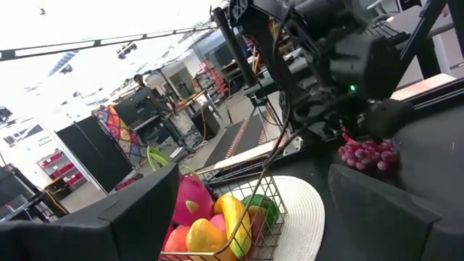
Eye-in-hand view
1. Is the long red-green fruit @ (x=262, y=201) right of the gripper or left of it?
Right.
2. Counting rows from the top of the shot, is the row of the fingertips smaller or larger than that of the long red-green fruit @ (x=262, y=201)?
Smaller.
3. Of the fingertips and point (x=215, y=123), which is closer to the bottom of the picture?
The fingertips.
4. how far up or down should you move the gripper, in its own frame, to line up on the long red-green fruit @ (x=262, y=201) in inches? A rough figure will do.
8 in down.
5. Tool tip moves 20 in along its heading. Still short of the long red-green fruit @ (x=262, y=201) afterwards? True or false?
False.
